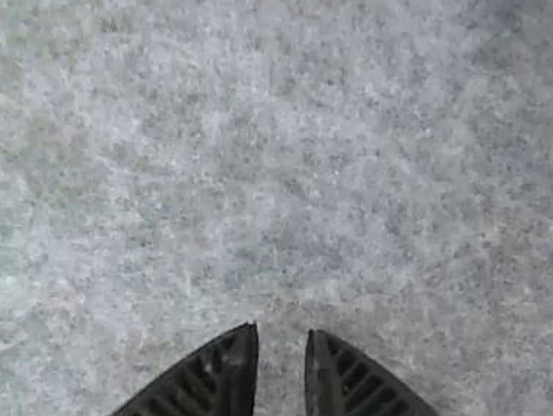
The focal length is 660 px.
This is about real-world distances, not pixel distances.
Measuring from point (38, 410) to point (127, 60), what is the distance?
2.94 inches

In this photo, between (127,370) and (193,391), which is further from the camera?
(127,370)

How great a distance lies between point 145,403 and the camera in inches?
4.13

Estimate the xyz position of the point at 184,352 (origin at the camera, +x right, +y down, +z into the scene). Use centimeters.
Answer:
(-1.9, 3.0, 13.7)

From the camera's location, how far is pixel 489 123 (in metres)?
0.144

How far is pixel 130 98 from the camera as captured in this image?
0.474 feet

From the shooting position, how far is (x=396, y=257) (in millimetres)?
140

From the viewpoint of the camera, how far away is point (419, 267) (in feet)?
0.457

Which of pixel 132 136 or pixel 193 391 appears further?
pixel 132 136

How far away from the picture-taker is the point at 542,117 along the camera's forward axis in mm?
144

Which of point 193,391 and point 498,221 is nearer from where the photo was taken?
point 193,391

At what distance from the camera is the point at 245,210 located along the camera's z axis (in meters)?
0.141

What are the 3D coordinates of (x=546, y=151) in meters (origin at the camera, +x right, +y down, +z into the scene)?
(0.060, -0.013, 0.143)

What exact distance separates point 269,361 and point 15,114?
0.074 meters

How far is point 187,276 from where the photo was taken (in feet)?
0.455

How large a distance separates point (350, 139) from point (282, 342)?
1.82 inches

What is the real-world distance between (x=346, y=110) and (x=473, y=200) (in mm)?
34

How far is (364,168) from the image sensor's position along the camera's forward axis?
0.468ft

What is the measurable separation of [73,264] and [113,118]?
0.032m

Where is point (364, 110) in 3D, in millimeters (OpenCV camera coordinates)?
(19, -21, 145)

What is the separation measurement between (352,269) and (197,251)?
33 millimetres
